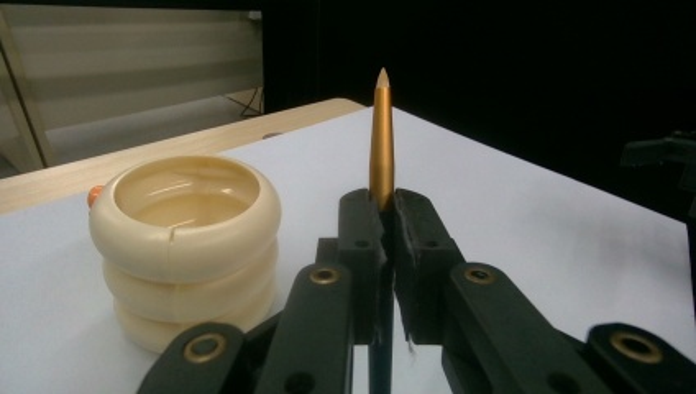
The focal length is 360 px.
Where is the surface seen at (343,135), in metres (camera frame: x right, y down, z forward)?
(-0.007, -0.093, 0.540)

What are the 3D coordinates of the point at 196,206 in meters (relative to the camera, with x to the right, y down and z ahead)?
(-0.106, 0.006, 0.249)

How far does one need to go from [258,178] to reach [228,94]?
75.37 inches

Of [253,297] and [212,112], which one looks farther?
[212,112]

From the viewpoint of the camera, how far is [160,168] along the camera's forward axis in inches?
8.87

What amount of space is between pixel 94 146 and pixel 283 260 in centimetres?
150.8

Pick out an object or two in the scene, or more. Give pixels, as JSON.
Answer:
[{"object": "thin pencil-like stick", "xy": [381, 138]}]

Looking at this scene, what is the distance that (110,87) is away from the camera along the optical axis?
1.31 m

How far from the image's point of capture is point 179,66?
1.50m

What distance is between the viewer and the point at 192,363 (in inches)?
2.06

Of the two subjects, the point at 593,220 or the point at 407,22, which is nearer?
the point at 593,220

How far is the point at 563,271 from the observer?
13.95 inches

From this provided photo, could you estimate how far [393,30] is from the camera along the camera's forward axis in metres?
1.15

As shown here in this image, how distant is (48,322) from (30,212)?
0.13m

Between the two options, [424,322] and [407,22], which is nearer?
[424,322]

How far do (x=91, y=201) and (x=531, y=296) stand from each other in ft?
1.12

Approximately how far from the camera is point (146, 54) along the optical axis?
136.8cm

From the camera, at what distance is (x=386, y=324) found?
9.4 cm
